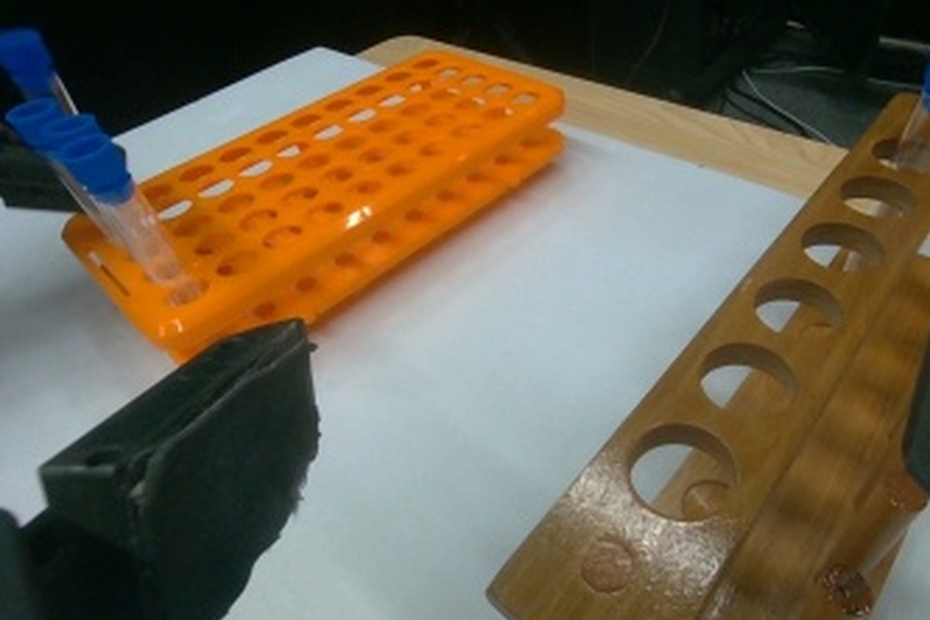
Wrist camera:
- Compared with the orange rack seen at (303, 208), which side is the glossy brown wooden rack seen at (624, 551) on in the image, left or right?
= right
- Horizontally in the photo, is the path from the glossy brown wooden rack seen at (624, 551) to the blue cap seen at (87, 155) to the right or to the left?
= left
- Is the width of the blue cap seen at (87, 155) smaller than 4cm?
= Yes
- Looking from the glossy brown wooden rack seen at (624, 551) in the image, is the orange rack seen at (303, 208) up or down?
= up
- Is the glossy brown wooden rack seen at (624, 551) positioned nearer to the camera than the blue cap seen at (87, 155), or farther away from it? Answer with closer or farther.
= closer
